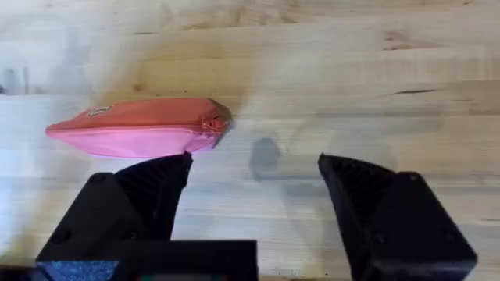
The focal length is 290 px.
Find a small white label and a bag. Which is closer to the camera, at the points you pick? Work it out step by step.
Small white label: pixel (99, 110), depth ≈ 39.4 cm
Bag: pixel (151, 128), depth ≈ 35.3 cm
Depths: 35.3 < 39.4
Closer to the camera: bag
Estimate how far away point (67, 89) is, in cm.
46.8
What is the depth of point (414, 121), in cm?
39.1
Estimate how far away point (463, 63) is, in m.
0.38
